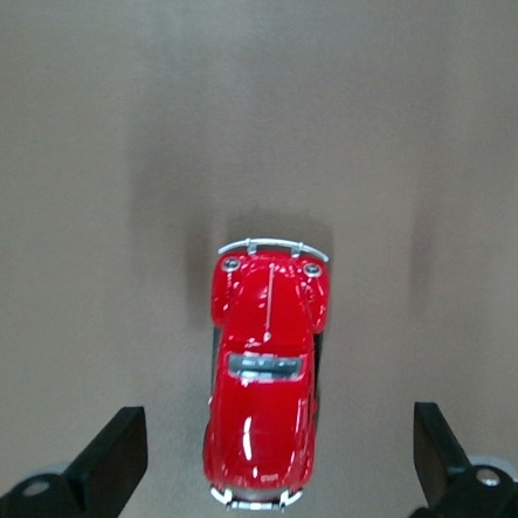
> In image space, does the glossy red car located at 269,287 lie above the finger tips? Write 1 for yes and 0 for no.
1
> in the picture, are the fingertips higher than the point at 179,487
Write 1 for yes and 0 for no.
1
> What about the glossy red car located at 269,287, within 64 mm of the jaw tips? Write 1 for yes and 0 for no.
1
